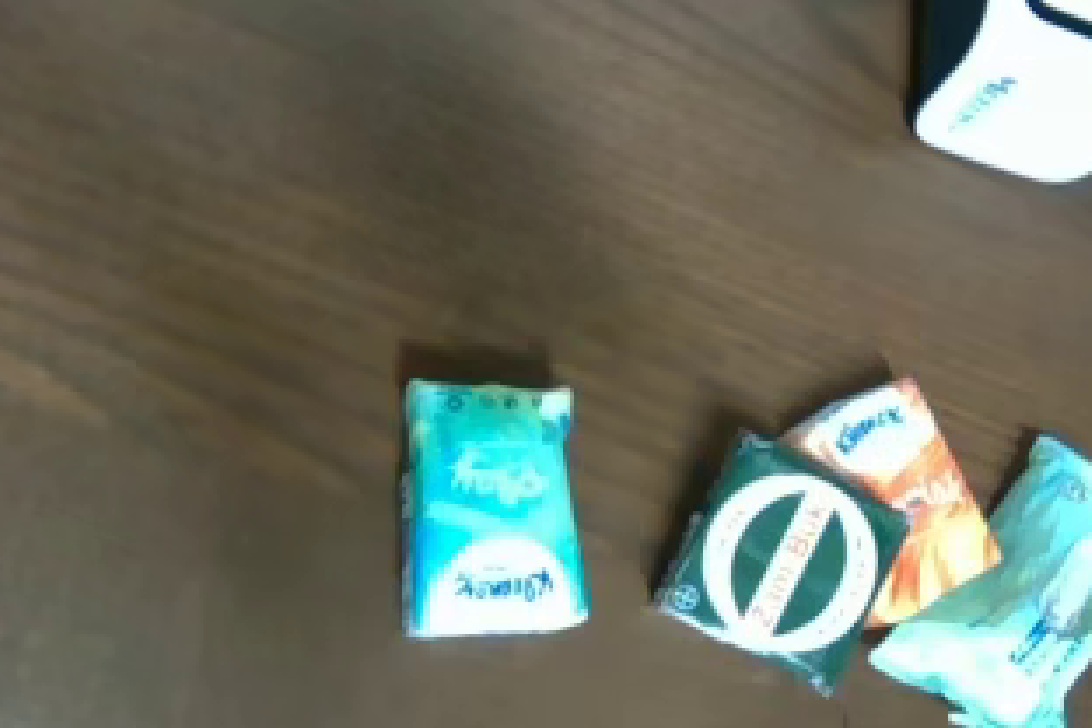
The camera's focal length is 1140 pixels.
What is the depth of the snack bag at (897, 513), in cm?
38.5
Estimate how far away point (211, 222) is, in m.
0.36
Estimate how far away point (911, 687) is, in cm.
40.7
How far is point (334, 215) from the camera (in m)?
0.37
